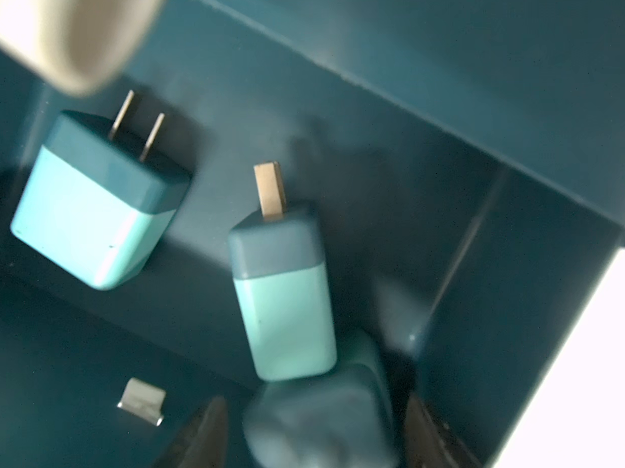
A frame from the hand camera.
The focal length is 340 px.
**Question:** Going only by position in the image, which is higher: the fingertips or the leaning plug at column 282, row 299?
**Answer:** the leaning plug at column 282, row 299

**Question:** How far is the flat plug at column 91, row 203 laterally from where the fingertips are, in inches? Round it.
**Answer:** left by 3 inches

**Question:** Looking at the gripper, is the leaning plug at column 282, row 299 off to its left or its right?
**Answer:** left

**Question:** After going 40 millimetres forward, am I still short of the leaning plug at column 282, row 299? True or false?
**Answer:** false

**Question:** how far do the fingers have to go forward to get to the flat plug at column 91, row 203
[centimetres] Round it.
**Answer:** around 5 centimetres

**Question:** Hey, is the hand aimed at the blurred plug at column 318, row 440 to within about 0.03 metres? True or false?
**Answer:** true

